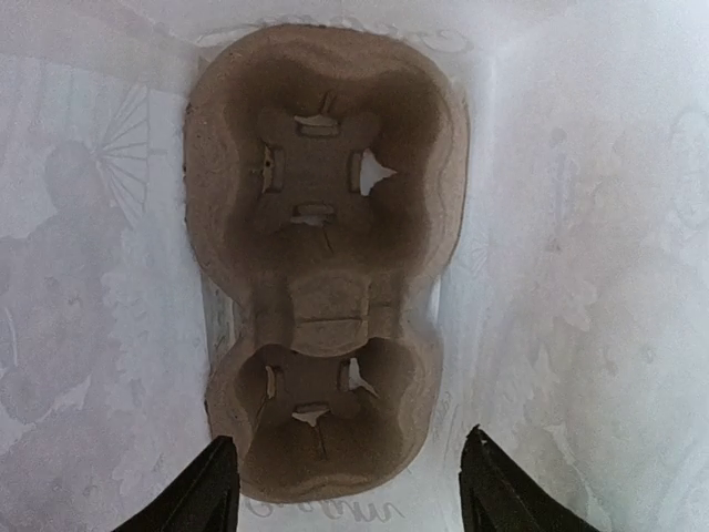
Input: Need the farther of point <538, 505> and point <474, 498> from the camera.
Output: Point <474, 498>.
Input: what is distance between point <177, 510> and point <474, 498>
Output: 2.8 in.
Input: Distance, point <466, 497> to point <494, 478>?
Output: 0.8 in.
